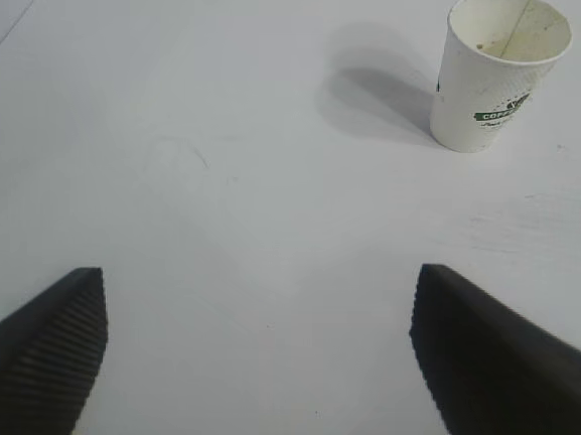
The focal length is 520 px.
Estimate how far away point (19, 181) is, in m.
0.454
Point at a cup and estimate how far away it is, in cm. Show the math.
Location: (495, 73)
Endpoints: (446, 34), (527, 100)
Size in pixels = √((527 − 446)² + (100 − 34)²) = 104 px
Physical size ≈ 8.2 cm
Distance from the camera = focal length × physical size / size in pixels = 520 × 8.2 / 104 = 41.0 cm
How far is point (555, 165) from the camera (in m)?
0.463
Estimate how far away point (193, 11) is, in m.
0.603
